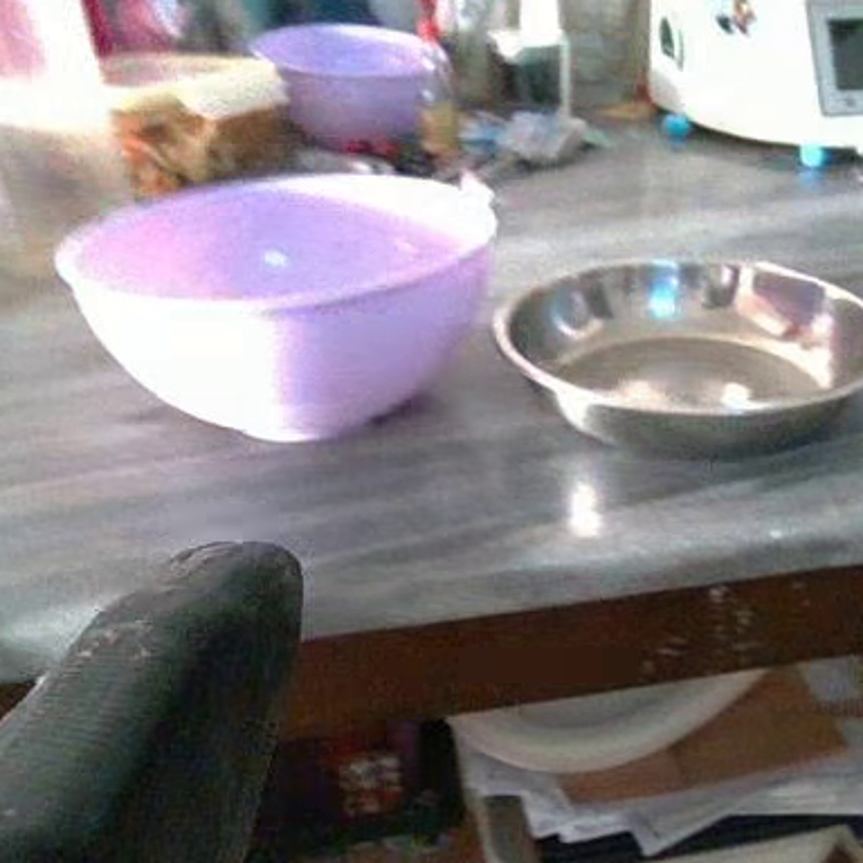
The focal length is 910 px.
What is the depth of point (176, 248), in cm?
34.3
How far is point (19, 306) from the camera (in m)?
0.45
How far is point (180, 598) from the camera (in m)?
0.08
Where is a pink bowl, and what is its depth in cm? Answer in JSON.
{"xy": [284, 309], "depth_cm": 26.0}
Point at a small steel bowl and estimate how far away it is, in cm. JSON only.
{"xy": [673, 358], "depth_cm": 35.2}
